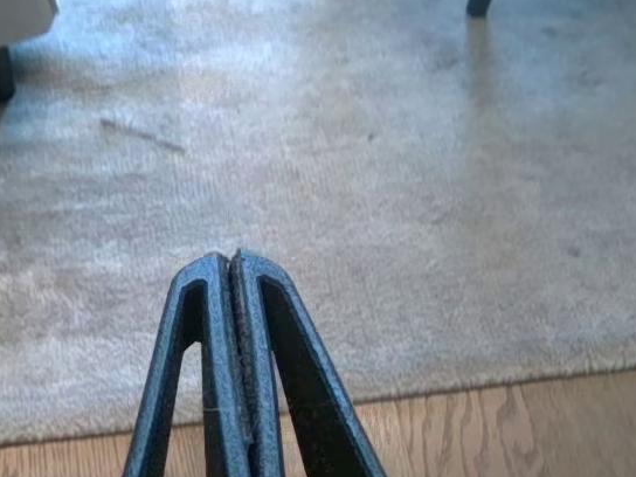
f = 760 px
How much distance separates the camera from the point at column 39, row 318 in cm? Reply in plain English.
The camera is 75.4 centimeters from the point at column 39, row 318.
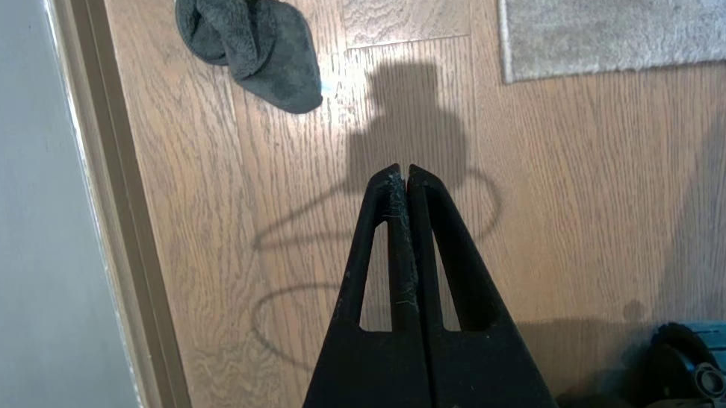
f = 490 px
How much distance separates the camera from the point at column 169, row 309 in cm? Reply in plain English.
The camera is 57.5 centimeters from the point at column 169, row 309.
